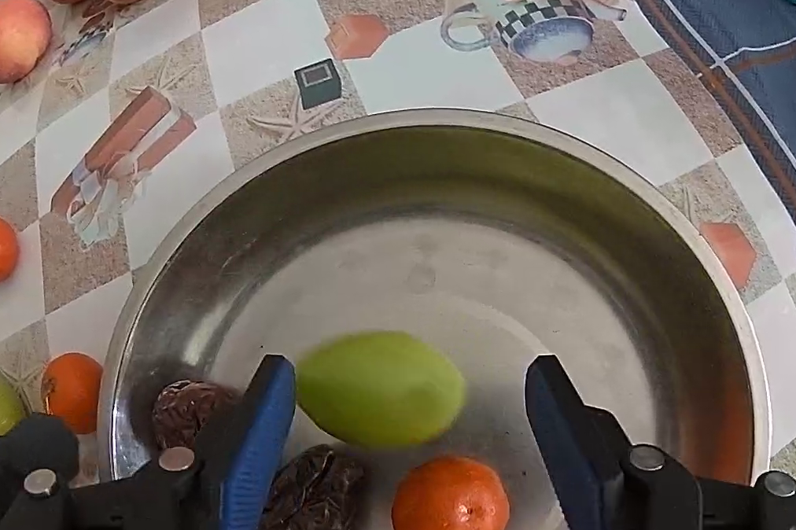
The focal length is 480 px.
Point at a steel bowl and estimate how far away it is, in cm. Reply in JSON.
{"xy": [489, 235], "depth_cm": 17.8}
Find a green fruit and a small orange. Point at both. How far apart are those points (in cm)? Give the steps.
Green fruit: pixel (367, 388), depth ≈ 13.8 cm
Small orange: pixel (450, 508), depth ≈ 12.4 cm
Difference in the image plane ≈ 4.1 cm
Depth difference = 13.8 - 12.4 = 1.4 cm
Distance = sqrt(difference in the image plane^2 + depth difference^2) = sqrt(4.1^2 + 1.4^2) = 4.3 cm
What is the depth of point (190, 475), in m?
0.07
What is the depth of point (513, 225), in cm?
17.6
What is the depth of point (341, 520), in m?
0.14
